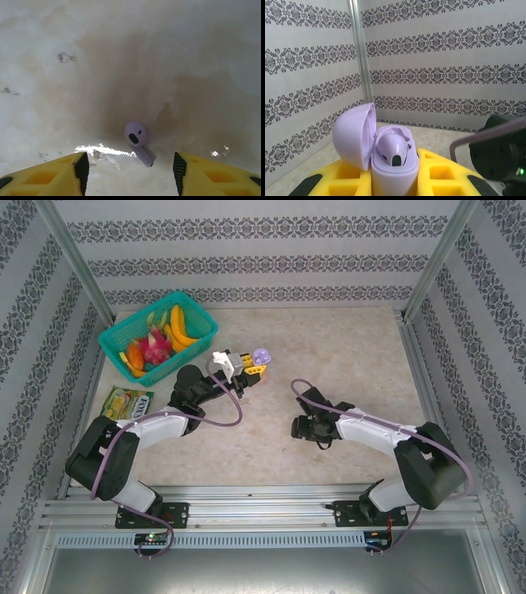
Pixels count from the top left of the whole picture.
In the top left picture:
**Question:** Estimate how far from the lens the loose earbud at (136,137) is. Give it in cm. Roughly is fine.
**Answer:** about 9 centimetres

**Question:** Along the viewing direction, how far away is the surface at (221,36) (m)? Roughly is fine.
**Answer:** about 0.08 metres

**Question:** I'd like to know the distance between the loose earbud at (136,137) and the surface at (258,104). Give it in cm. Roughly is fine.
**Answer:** about 7 centimetres

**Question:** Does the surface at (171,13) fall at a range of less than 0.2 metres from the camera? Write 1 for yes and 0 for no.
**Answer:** 1

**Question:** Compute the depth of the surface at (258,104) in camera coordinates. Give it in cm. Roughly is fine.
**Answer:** about 9 centimetres

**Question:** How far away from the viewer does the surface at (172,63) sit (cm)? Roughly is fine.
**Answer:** about 9 centimetres

